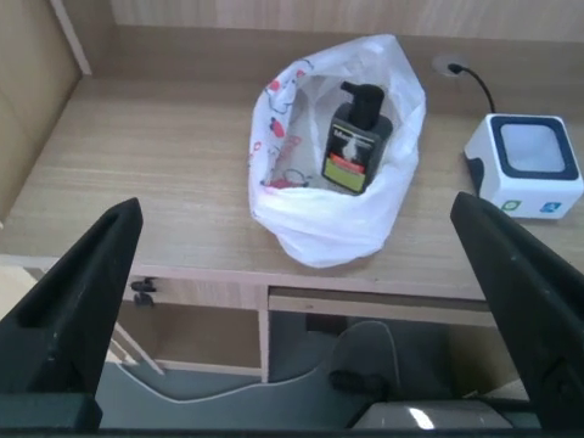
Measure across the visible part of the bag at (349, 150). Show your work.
Physical span ≈ 20.4 cm
Opposite edges: (251, 141), (417, 157)
Span in the image = sqrt((417 - 251)^2 + (157 - 141)^2) = 167 px
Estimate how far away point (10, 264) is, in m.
0.470
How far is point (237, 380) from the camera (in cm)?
106.7
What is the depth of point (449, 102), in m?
0.598
